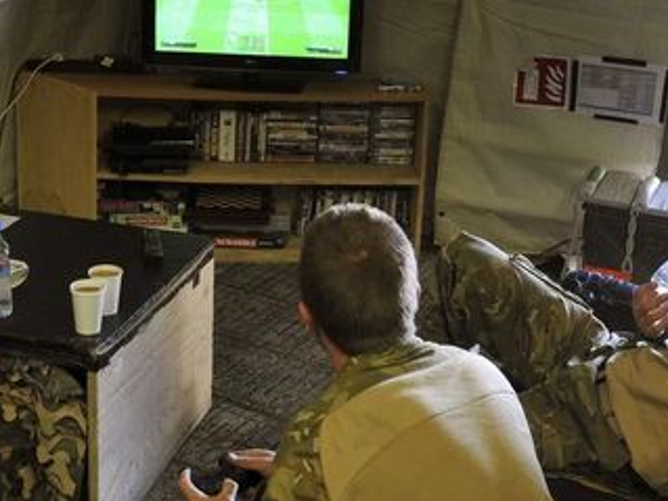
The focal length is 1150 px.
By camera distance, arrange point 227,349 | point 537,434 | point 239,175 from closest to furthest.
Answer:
point 537,434, point 227,349, point 239,175

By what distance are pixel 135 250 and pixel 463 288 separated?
82 centimetres

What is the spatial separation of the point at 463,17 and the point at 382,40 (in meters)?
0.36

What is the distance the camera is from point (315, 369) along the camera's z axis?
11.4 ft

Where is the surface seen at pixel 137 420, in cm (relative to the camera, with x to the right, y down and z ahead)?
(-46, 39, 269)

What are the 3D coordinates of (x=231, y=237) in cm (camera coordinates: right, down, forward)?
(-39, -5, 432)

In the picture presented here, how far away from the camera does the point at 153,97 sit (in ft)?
13.4

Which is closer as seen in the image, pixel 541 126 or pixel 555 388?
pixel 555 388

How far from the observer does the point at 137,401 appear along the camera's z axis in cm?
266

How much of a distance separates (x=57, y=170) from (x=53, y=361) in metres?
1.97

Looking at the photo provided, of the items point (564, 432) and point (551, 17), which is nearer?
point (564, 432)

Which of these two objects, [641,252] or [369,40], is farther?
[369,40]

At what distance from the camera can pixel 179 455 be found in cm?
299

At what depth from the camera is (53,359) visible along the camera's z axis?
2.40 m

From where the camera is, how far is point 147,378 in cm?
270

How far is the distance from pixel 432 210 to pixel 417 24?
2.42 feet

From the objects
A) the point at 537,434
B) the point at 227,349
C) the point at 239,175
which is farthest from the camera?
the point at 239,175

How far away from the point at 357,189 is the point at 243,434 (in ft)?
5.08

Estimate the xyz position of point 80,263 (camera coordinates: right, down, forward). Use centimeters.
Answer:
(-61, 3, 275)

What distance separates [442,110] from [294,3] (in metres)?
0.78

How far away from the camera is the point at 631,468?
231 cm

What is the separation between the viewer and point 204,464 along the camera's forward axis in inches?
117

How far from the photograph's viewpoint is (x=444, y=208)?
4.54m
